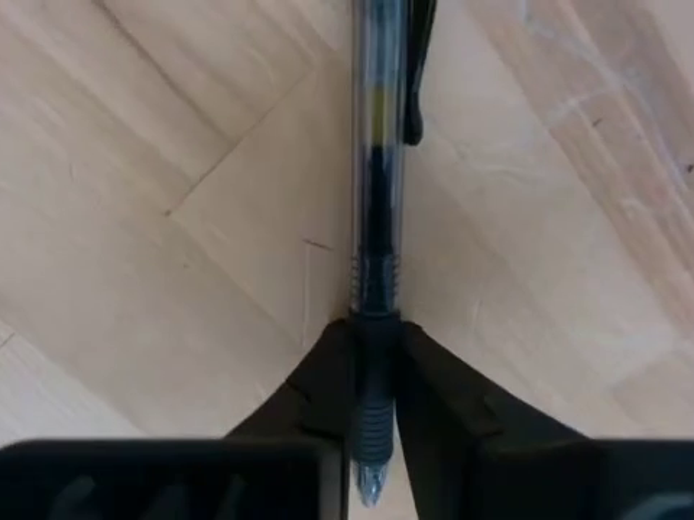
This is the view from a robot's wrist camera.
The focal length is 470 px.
What's the depth to the point at (555,279), in millimetres? -> 99 millimeters
What's the depth to the point at (658,139), in millimetres? -> 90 millimeters
What's the depth to the point at (187,379), in millimetres? -> 109 millimeters
What's the depth to the point at (393,113), in millimetres? -> 84 millimeters
